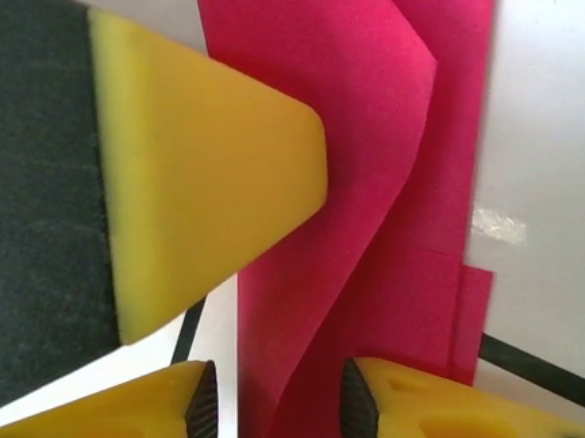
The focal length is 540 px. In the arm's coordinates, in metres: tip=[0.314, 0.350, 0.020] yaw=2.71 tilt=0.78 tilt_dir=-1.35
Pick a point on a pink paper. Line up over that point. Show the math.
Pink paper: pixel (377, 62)
Where the gripper would land: (293, 381)
Error right in the image ≈ 0.019 m
Error up in the image ≈ 0.054 m
Image right, in the arm's axes = (cos(yaw), sin(yaw)) = (cos(2.71), sin(2.71)) = (-0.908, 0.418)
Image up, in the arm's axes = (-sin(yaw), cos(yaw)) = (-0.418, -0.908)
Move = error right · image right + error up · image up = 0.019 · (-0.908, 0.418) + 0.054 · (-0.418, -0.908) = (-0.040, -0.041) m
Goal = tip + move = (0.314, 0.350) + (-0.040, -0.041) = (0.274, 0.309) m
Length of the move = √((-0.040)² + (-0.041)²) = 0.057 m
Lined up before moving (within 0.02 m)? 0.057 ≥ 0.02, so no
